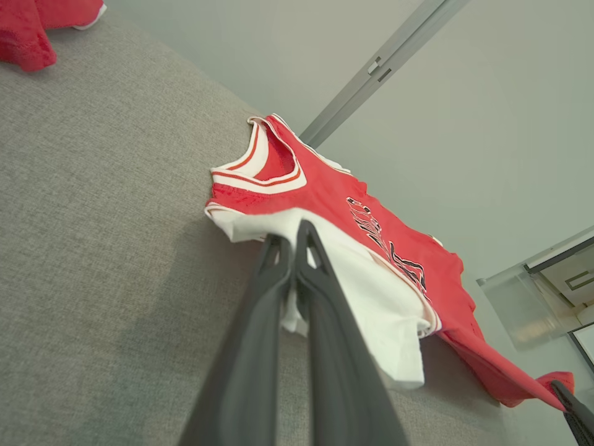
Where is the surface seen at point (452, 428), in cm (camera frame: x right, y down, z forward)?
(13.7, 18.0, 27.0)

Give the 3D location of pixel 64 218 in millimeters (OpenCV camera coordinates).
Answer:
(-115, -2, 141)

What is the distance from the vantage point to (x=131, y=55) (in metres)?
0.253

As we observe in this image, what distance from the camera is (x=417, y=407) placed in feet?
0.821

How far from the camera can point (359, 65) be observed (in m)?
0.618

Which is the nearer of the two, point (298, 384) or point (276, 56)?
point (298, 384)

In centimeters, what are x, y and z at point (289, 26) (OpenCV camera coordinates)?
(-1.3, -37.5, 56.0)

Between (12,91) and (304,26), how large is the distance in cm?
53.6

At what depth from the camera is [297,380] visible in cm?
18.7

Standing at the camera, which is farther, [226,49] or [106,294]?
[226,49]

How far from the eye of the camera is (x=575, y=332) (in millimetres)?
2987

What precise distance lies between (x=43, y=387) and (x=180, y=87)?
0.849 feet

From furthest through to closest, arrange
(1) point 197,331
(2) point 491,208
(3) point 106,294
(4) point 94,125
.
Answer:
1. (2) point 491,208
2. (4) point 94,125
3. (1) point 197,331
4. (3) point 106,294

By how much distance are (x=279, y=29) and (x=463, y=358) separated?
1.987 ft

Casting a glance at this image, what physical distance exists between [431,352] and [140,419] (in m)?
0.276

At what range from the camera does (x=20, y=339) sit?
0.109m

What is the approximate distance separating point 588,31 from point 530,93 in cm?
14.5

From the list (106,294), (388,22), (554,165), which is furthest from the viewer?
(554,165)

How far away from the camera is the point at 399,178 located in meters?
0.836

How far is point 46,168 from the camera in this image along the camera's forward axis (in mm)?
147

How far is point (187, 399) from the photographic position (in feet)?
0.461

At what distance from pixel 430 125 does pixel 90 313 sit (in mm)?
779

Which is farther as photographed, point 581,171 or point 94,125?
point 581,171
